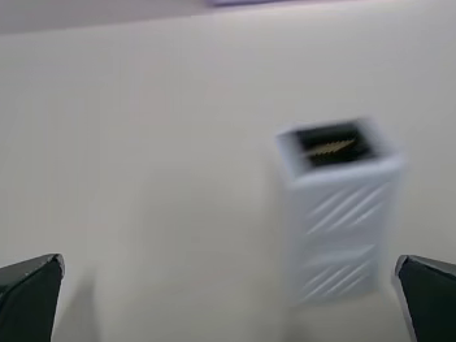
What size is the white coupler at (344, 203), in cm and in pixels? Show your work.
True size: about 3.8 cm
Edge pixels: (338, 122), (351, 296)
Size in the image = sqrt((351 - 338)^2 + (296 - 122)^2) = 174 px
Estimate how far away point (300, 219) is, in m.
0.10
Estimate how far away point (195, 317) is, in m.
0.11
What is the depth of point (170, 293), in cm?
11.8
